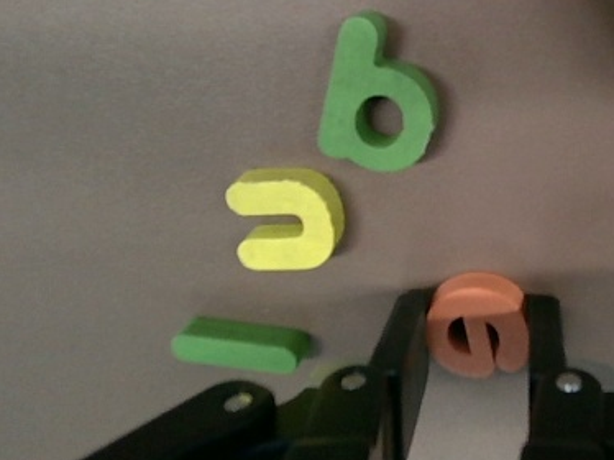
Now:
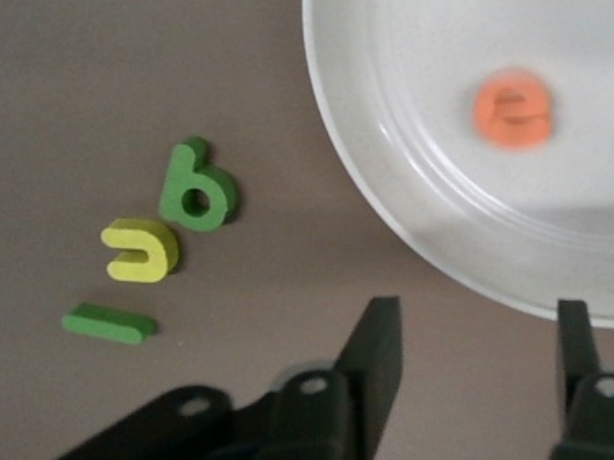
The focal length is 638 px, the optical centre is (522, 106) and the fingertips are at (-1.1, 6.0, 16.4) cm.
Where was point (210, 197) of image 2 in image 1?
[404, 109]
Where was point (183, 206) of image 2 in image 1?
[358, 130]
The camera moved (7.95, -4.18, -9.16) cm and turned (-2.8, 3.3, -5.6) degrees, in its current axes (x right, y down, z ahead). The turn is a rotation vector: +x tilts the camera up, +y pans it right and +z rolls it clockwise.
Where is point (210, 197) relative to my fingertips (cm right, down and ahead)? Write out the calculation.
In image 1: (404, 109)
Lens distortion: small
With the camera's turn undone = (404, 109) rotated by (2.8, -3.3, 5.6) degrees = (367, 64)
Parallax in x = 367 - 210 = 157 px
Pixels from centre = 367 - 522 = -155 px
Depth = (focal length × move right - pixels from centre × move ahead) / parallax = (638 × 7.95 - (-155) × (-9.16)) / 157 = (5072.1 - 1419.8) / 157 = 3652.3 / 157 = 23.3 cm
Right of the camera ≈ -11.5 cm
Down from the camera ≈ 3.4 cm
From the fingertips = (right, down, depth) - fingertips = (-11.5, 3.4, 23.3) - (-1.1, 6.0, 16.4) = (-10.4, -2.6, 6.9) cm
Between the fingers? no
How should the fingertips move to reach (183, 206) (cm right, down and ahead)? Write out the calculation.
In image 1: (358, 130)
Lens distortion: small
With the camera's turn undone = (358, 130) rotated by (2.8, -3.3, 5.6) degrees = (318, 81)
Parallax in x = 318 - 183 = 135 px
Pixels from centre = 318 - 522 = -204 px
Depth = (focal length × move right - pixels from centre × move ahead) / parallax = (638 × 7.95 - (-204) × (-9.16)) / 135 = (5072.1 - 1868.64) / 135 = 3203.46 / 135 = 23.7 cm
Right of the camera ≈ -12.8 cm
Down from the camera ≈ 3.8 cm
From the fingertips = (right, down, depth) - fingertips = (-12.8, 3.8, 23.7) - (-1.1, 6.0, 16.4) = (-11.7, -2.2, 7.3) cm
Between the fingers? no
